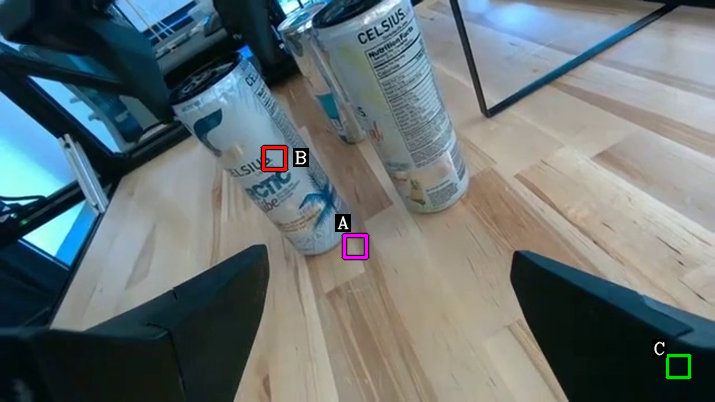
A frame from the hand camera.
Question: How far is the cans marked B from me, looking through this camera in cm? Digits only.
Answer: 24.2

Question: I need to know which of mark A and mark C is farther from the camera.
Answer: mark A

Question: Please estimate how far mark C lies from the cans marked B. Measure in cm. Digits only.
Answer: 22.1

